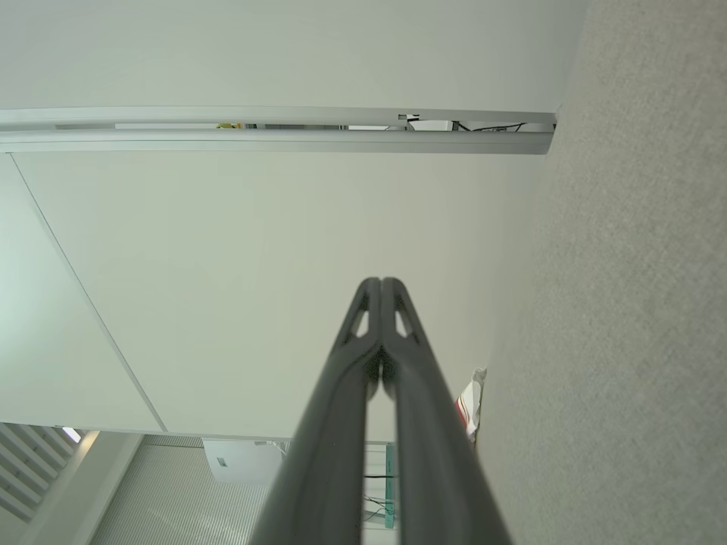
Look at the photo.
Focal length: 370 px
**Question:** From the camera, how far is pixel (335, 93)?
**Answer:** 0.605 meters.

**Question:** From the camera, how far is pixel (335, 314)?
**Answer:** 0.902 meters.

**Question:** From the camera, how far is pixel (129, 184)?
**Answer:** 0.727 meters.

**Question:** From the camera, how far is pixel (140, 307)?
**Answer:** 0.924 meters.

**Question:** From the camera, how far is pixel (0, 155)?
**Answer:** 0.707 meters.

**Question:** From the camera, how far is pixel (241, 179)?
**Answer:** 0.709 meters.

